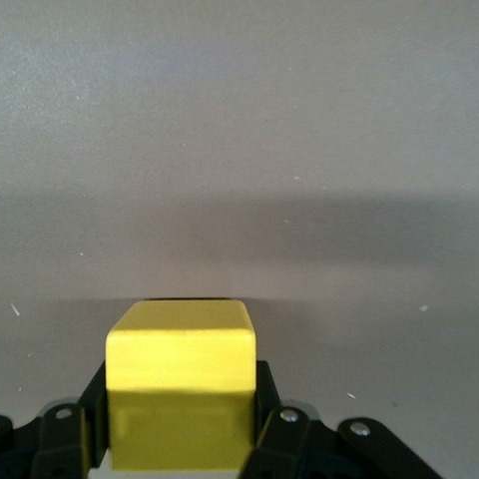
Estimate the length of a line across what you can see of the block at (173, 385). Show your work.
Actual span ≈ 4.9 cm
Edge pixels: (107, 385), (254, 385)
Span in the image = 254 − 107 = 147 px
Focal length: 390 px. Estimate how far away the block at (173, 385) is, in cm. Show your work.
Depth = focal length × actual span ÷ span in the image = 390 × 4.9 ÷ 147 = 13.0 cm
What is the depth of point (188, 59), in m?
0.16
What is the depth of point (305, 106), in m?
0.16
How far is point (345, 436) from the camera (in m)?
0.10
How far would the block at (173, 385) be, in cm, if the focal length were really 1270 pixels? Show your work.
Depth = focal length × actual span ÷ span in the image = 1270 × 4.9 ÷ 147 = 42.3 cm
